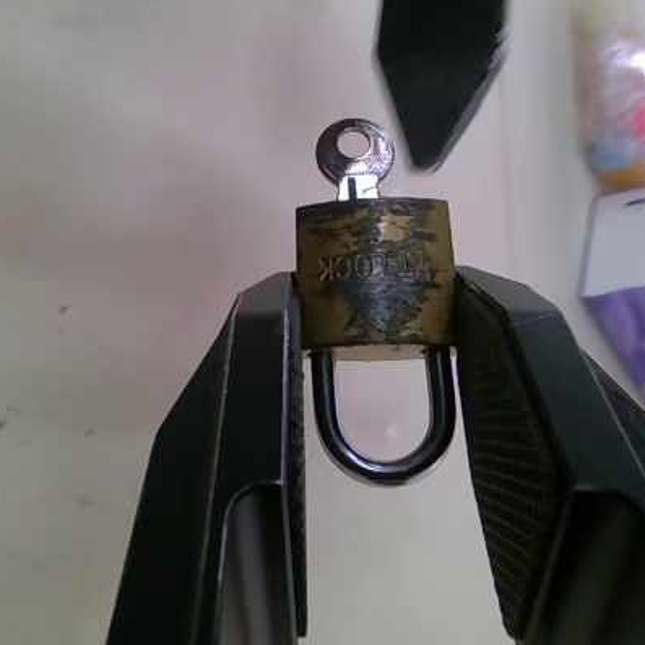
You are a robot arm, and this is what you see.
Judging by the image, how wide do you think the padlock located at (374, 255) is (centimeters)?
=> 2.2 centimetres.
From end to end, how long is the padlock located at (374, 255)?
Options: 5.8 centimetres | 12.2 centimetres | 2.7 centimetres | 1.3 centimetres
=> 5.8 centimetres
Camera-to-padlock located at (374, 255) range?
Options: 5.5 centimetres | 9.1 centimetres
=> 9.1 centimetres
